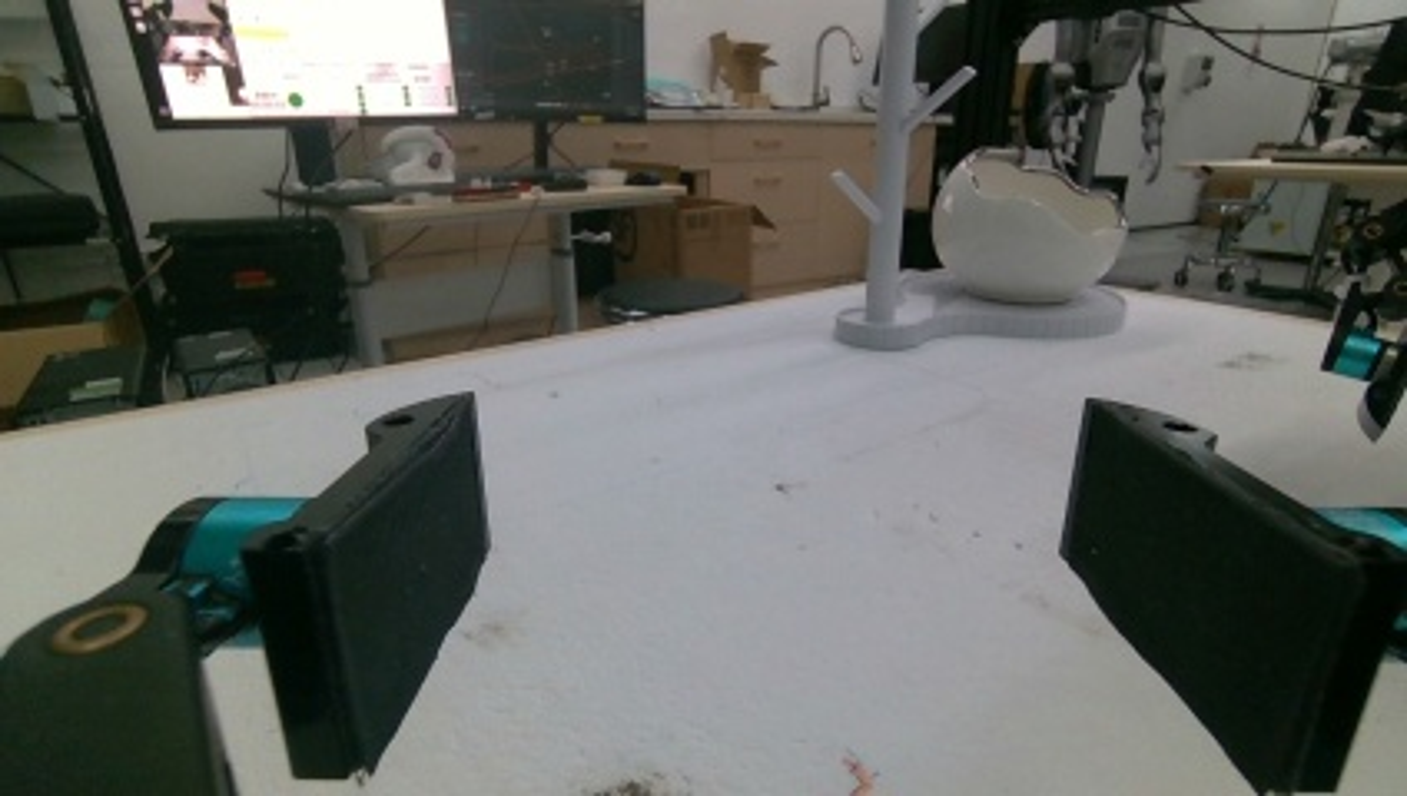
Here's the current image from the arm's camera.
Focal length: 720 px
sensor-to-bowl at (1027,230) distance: 49.9 centimetres
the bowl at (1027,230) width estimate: 12.9 centimetres
